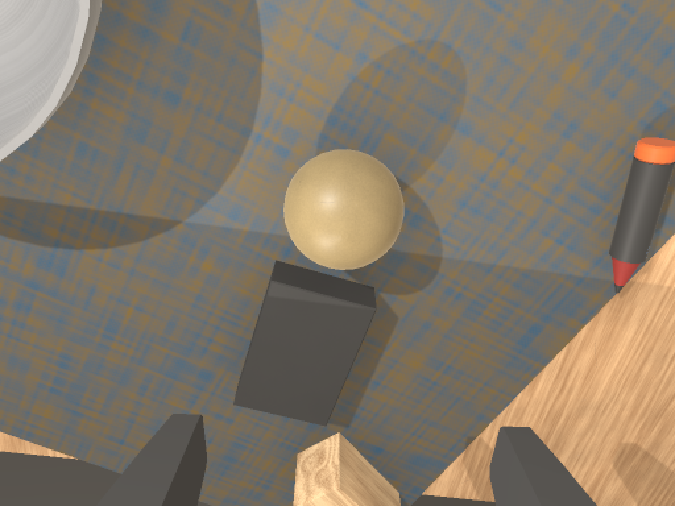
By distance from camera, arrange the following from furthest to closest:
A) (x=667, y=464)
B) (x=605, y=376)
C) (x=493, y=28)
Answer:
(x=667, y=464) → (x=605, y=376) → (x=493, y=28)

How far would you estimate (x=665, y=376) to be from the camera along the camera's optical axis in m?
0.332

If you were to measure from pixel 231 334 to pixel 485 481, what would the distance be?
219mm

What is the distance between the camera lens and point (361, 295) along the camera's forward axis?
28.5 centimetres

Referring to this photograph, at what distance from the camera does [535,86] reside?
24.7 centimetres

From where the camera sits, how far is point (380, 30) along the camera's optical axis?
0.235 meters

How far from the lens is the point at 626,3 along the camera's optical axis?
0.230m

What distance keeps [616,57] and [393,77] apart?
0.104 meters

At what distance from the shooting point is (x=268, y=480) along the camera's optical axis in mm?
376

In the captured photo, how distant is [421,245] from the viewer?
286 mm

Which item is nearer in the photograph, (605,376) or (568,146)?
(568,146)

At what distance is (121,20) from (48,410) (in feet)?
0.837

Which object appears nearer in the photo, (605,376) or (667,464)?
(605,376)

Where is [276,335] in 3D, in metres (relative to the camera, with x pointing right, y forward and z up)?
(-0.034, 0.286, -0.046)

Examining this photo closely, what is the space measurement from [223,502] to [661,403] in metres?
0.316

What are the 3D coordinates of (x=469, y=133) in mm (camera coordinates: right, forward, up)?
(66, 257, 59)

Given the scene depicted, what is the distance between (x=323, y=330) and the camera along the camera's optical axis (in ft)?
0.932
